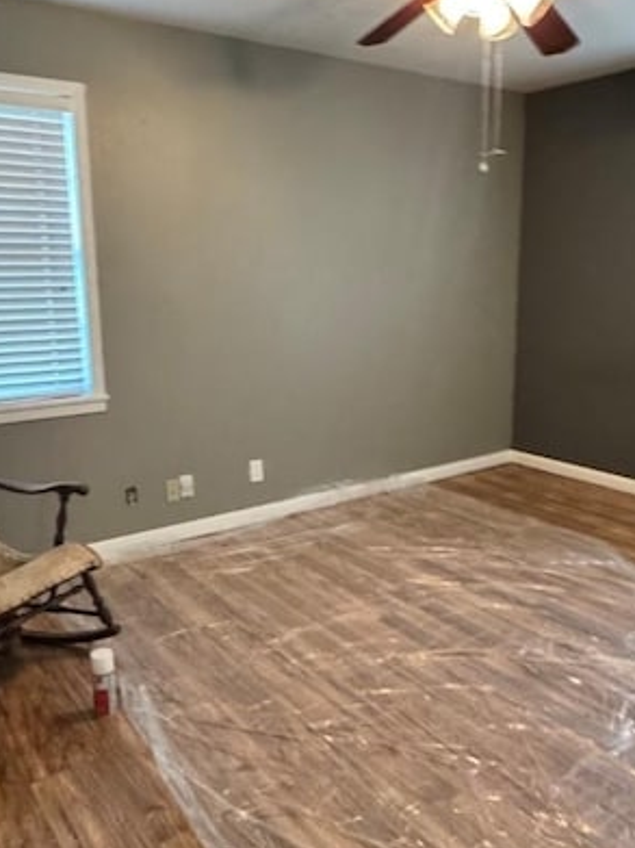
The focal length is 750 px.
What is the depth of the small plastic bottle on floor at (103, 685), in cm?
242.6
